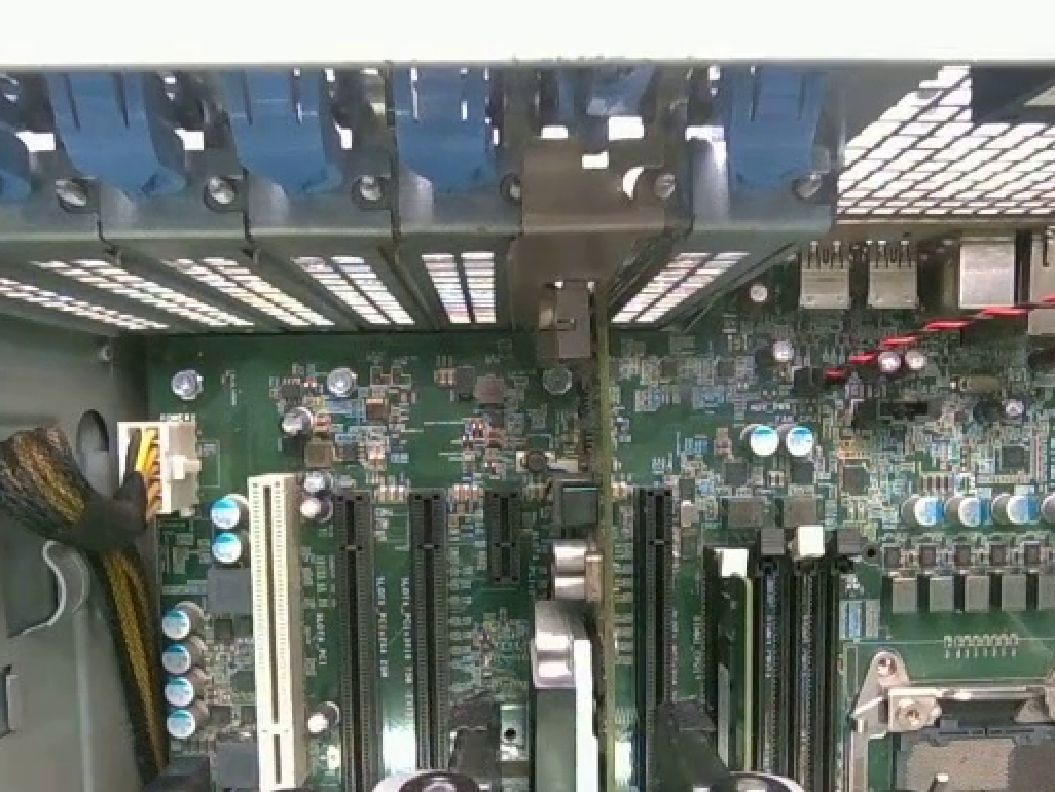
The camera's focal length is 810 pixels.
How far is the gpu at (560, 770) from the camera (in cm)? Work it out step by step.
True size ≈ 1.2 cm
Endpoints: (531, 771), (597, 770)
Apparent size = sqrt((597 - 531)^2 + (771 - 770)^2) = 66 px
Depth = focal length * true size / apparent size = 810 * 1.2 / 66 = 14.7 cm
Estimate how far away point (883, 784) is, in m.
0.231
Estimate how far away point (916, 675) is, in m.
0.230
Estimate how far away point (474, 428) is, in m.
0.222
